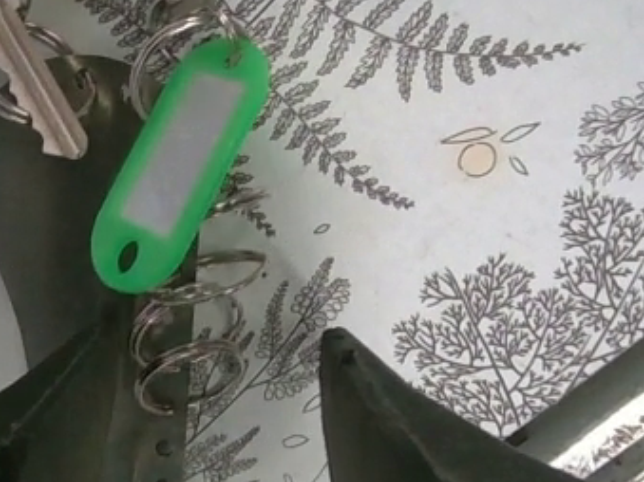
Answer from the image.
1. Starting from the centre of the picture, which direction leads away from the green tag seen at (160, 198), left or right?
right
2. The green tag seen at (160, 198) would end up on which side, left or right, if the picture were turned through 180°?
right
